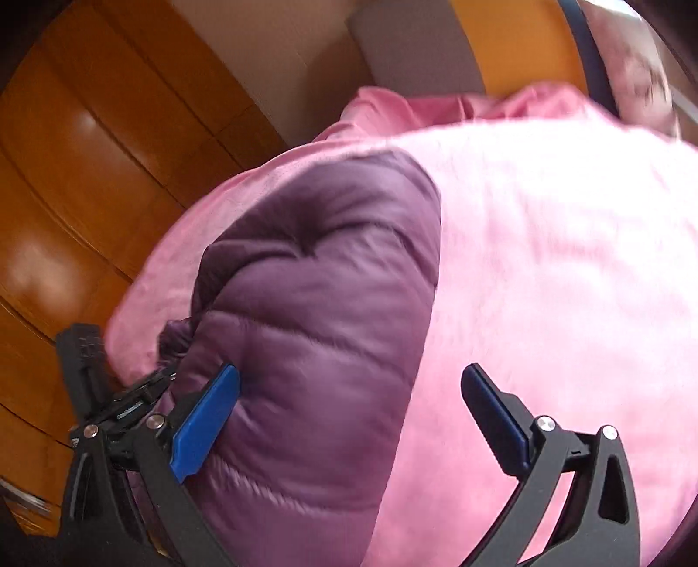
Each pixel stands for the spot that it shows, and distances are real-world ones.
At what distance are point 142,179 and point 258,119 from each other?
0.81 m

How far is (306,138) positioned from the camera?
1416mm

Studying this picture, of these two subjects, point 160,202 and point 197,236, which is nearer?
point 197,236

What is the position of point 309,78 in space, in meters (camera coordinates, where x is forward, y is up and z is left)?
(1.049, 1.105, 0.199)

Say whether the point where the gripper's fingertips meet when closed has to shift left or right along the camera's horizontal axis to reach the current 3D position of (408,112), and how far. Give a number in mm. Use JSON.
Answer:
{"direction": "right", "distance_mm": 204}

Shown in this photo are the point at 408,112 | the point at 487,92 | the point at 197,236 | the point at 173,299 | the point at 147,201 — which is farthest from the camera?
the point at 147,201

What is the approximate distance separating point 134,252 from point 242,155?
797 mm

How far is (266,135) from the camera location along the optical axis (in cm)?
141.0

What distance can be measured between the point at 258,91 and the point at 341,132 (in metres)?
1.09

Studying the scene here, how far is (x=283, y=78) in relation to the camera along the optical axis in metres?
1.07

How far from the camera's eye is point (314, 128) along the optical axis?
1328 millimetres

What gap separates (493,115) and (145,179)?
136.6cm

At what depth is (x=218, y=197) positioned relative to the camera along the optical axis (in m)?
0.57

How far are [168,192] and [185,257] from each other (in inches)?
33.90

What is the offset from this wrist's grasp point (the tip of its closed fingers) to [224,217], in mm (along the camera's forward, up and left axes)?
(324, 179, 232)

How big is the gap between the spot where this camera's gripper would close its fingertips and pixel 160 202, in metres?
1.28

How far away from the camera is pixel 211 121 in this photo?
3.549 feet

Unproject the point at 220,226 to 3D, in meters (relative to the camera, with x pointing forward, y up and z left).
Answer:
(0.436, 0.121, 0.228)

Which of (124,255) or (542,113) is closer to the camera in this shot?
(542,113)

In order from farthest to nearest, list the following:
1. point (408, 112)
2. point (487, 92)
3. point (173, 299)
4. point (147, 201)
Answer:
point (147, 201) → point (408, 112) → point (487, 92) → point (173, 299)

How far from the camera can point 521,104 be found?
499 millimetres

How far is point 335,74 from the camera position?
988 mm

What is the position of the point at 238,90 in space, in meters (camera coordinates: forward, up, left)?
(1.157, 1.197, 0.643)

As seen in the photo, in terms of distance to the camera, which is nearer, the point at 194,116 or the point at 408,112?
the point at 408,112

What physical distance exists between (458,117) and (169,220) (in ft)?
4.07

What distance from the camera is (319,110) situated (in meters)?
1.21
